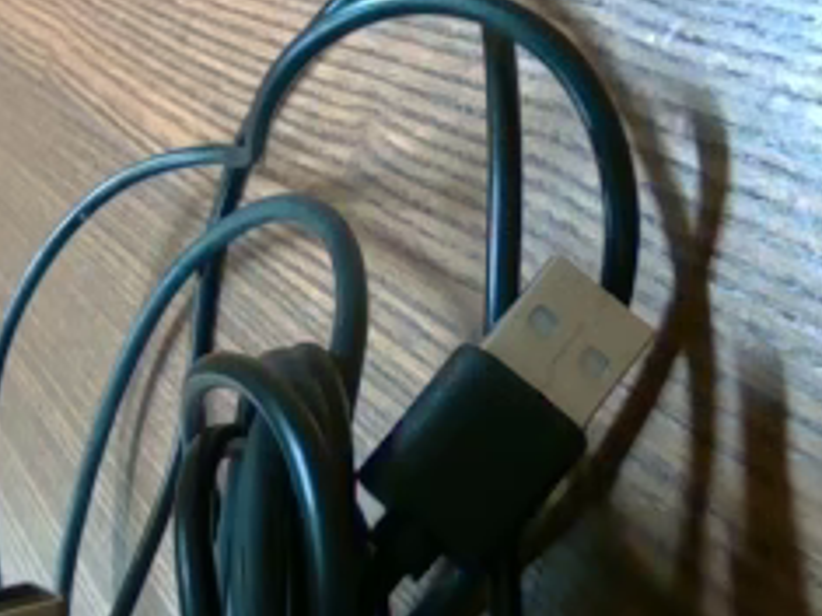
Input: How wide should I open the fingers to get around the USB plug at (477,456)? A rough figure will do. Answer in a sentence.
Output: That'd be about 14 mm.
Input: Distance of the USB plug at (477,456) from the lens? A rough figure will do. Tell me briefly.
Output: Estimated at 102 mm.
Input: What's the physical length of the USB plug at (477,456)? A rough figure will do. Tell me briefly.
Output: Looks like 31 mm.
